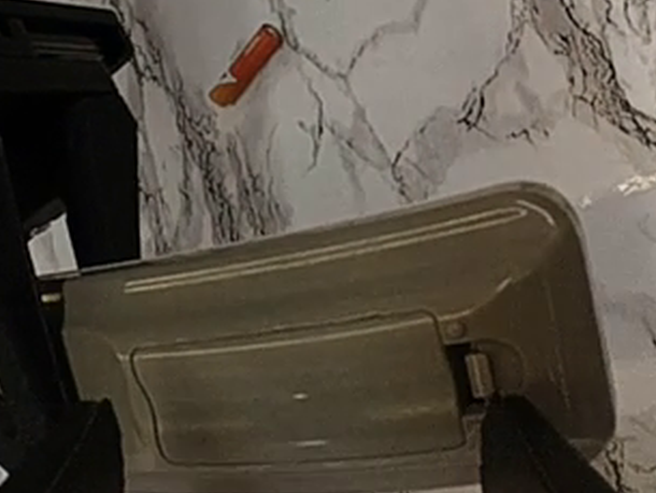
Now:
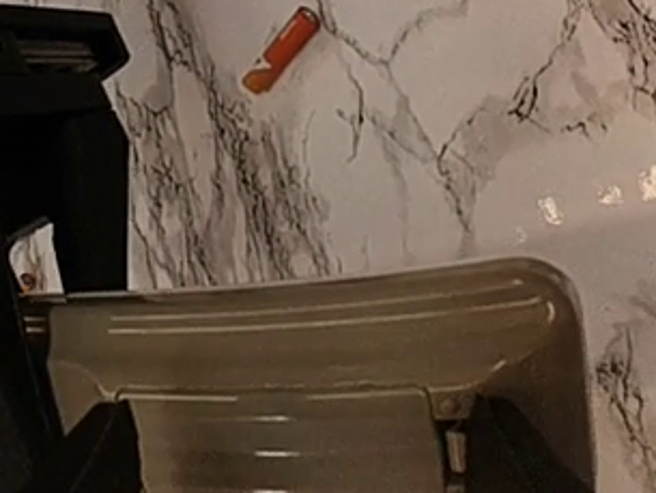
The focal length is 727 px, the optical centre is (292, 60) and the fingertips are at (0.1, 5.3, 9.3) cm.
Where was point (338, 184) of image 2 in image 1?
[299, 191]
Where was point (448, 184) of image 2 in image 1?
[402, 189]
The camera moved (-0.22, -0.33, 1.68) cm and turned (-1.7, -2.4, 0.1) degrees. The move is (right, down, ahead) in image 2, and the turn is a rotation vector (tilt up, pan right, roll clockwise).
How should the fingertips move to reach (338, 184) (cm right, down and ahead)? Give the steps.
Match in image 1: (299, 191)
Lens distortion: small
Corrected for the turn = (299, 191) rotated by (1.7, 2.4, -0.1) degrees = (330, 169)
Shift in y = 169 - 184 = -15 px
Pixels from centre = 169 - 60 = 109 px
Depth = (focal length · move down - pixels from centre · move ahead) / shift = (727 · (-0.33) - 109 · 1.68) / (-15) = (-239.91 - 183.12) / (-15) = -423.03 / (-15) = 28.2 cm
Right of the camera = (x - centre x) · depth / focal length = (338 - 292) · 28.2 / 727 = 1.8 cm
Down from the camera = (y - centre y) · depth / focal length = (184 - 60) · 28.2 / 727 = 4.8 cm
From the fingertips = (right, down, depth) - fingertips = (1.8, 4.8, 28.2) - (0.1, 5.3, 9.3) = (1.7, -0.5, 18.9) cm
Would closing now pinch that exact spot? no
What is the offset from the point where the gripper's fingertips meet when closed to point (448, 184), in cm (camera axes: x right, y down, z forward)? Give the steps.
Match in image 1: (402, 189)
Lens distortion: small
Corrected for the turn = (402, 189) rotated by (1.7, 2.4, -0.1) degrees = (433, 167)
Shift in y = 167 - 184 = -17 px
Pixels from centre = 167 - 60 = 107 px
Depth = (focal length · move down - pixels from centre · move ahead) / shift = (727 · (-0.33) - 107 · 1.68) / (-17) = (-239.91 - 179.76) / (-17) = -419.67 / (-17) = 24.7 cm
Right of the camera = (x - centre x) · depth / focal length = (448 - 292) · 24.7 / 727 = 5.3 cm
Down from the camera = (y - centre y) · depth / focal length = (184 - 60) · 24.7 / 727 = 4.2 cm
From the fingertips = (right, down, depth) - fingertips = (5.3, 4.2, 24.7) - (0.1, 5.3, 9.3) = (5.2, -1.1, 15.4) cm
Would closing now pinch that exact spot? no
